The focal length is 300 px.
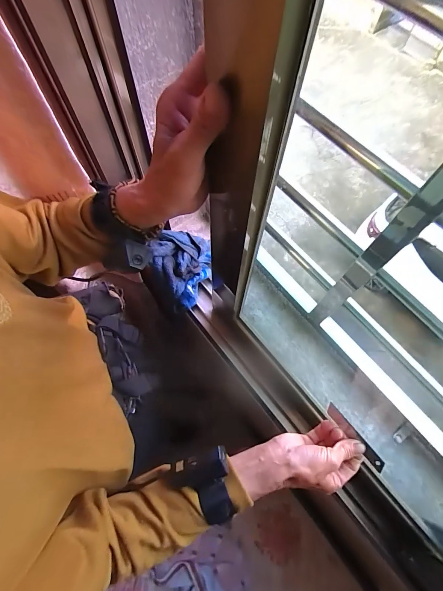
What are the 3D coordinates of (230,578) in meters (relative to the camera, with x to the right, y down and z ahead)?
(0.024, 0.759, 0.795)

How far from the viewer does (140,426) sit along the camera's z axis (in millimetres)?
838

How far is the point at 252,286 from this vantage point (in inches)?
26.87

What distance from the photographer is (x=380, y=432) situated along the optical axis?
57.0cm

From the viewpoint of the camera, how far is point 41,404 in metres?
0.254

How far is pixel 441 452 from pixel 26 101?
0.772 m

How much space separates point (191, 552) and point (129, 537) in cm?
63.0

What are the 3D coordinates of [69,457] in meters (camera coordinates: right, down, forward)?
(-0.140, 0.149, 0.271)

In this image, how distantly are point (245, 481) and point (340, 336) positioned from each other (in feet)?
1.139

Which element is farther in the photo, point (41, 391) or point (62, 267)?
point (62, 267)

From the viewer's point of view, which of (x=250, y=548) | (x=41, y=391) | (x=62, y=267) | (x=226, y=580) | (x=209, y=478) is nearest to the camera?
(x=41, y=391)

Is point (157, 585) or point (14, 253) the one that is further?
point (157, 585)

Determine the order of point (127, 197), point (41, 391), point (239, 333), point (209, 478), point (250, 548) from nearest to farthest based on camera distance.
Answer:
point (41, 391), point (127, 197), point (209, 478), point (239, 333), point (250, 548)

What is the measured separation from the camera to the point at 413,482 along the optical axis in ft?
1.747

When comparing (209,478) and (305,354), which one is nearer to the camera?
(209,478)

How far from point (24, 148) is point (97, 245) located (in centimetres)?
12.3

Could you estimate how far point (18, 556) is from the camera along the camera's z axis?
224 millimetres

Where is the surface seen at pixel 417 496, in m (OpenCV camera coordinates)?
(0.341, 0.350, 0.525)

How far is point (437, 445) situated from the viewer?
0.529 meters

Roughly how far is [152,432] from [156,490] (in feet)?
1.693

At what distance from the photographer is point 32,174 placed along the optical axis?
354 millimetres

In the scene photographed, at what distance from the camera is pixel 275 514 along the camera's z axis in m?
0.889

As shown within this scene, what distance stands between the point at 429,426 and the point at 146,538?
0.503 metres
